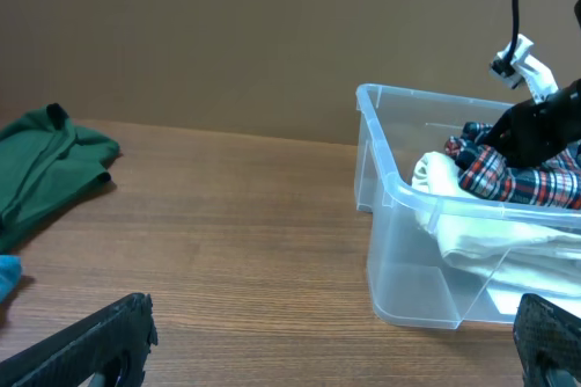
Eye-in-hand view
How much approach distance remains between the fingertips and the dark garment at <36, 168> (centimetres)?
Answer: 26.6
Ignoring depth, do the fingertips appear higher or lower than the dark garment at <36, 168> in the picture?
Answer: lower
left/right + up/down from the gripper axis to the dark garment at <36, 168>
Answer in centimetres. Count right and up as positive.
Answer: [-30.0, -8.1]
